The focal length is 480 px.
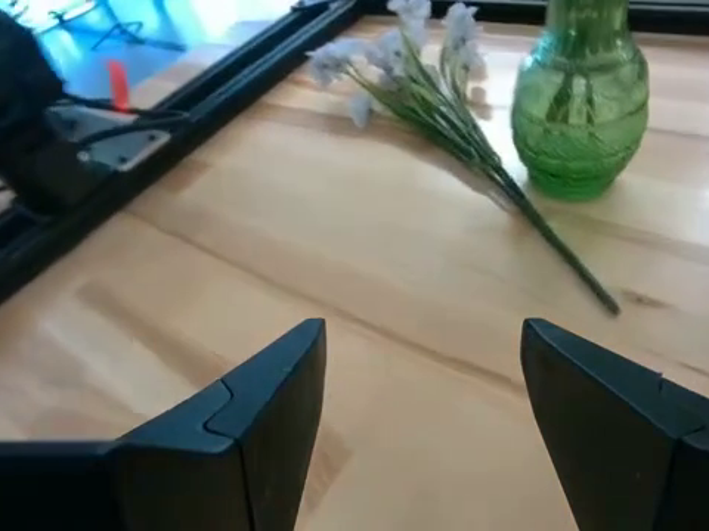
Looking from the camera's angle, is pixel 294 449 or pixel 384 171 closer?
pixel 294 449

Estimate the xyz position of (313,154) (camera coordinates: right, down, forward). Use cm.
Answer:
(-3.1, -8.8, 38.3)

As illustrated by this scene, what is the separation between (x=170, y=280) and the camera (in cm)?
32.5

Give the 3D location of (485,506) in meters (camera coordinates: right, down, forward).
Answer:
(0.052, 0.095, 0.186)

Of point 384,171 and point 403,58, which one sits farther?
point 403,58

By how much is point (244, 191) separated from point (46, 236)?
14.4 cm

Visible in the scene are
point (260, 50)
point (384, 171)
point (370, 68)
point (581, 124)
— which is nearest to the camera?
point (581, 124)

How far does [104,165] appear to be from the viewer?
39.0 centimetres

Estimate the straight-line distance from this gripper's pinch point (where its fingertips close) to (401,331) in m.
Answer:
0.144

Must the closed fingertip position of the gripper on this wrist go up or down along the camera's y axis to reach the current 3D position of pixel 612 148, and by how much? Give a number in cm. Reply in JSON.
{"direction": "up", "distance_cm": 7.9}

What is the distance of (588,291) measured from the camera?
23.6 centimetres

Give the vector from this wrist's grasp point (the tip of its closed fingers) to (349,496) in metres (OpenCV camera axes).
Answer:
(-0.021, 0.080, 0.095)

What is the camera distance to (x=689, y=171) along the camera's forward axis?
271mm

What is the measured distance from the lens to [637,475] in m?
0.065

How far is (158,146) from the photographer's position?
0.406 m

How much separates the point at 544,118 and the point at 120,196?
321 millimetres

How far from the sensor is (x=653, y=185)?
27.2 centimetres

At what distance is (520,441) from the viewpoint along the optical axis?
19.8 centimetres

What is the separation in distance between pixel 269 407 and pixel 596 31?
9.20 inches

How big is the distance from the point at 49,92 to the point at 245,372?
0.346 meters

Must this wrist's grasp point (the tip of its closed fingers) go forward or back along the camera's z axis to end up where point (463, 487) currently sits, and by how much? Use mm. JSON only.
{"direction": "forward", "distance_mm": 85}

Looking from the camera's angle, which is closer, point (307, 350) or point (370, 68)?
point (307, 350)

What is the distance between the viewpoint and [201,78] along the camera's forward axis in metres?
0.474

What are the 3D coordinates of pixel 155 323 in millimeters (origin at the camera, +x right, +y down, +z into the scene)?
(-120, 35, 302)

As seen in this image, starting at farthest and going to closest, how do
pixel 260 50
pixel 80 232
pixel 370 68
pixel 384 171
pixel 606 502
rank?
pixel 260 50
pixel 370 68
pixel 80 232
pixel 384 171
pixel 606 502

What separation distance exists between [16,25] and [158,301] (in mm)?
190

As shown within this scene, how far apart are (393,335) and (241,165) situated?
0.218 m
